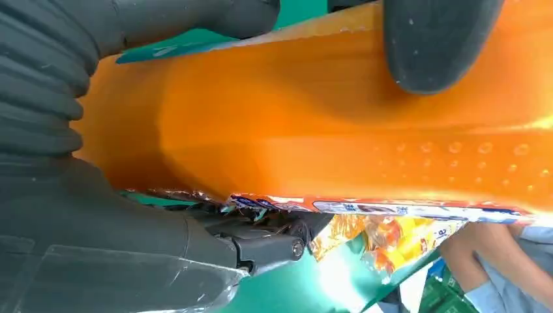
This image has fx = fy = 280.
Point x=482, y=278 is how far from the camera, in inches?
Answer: 25in
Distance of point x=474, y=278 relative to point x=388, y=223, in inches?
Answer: 14in
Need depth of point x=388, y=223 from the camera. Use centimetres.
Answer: 48cm
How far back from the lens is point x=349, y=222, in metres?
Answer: 0.45m
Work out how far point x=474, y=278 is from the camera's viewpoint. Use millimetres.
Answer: 642mm
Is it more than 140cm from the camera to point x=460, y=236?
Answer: no
